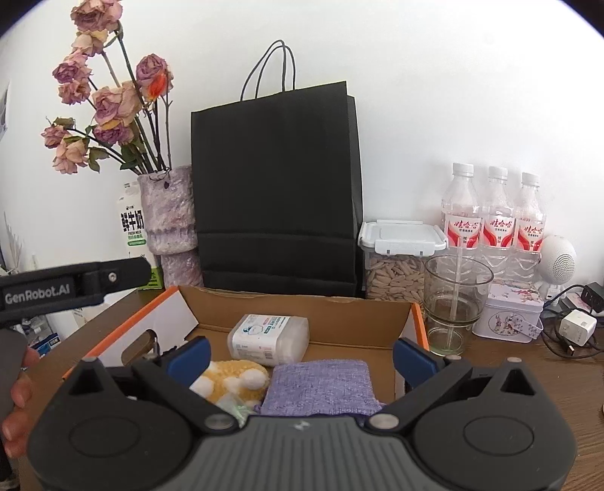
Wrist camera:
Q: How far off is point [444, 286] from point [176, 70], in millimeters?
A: about 614 millimeters
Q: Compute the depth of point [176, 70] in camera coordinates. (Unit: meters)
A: about 0.422 meters
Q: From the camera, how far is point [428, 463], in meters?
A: about 0.040 meters
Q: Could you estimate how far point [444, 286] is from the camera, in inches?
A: about 10.9 inches
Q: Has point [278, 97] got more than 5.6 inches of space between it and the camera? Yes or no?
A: yes
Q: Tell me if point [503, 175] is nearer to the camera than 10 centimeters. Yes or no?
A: no
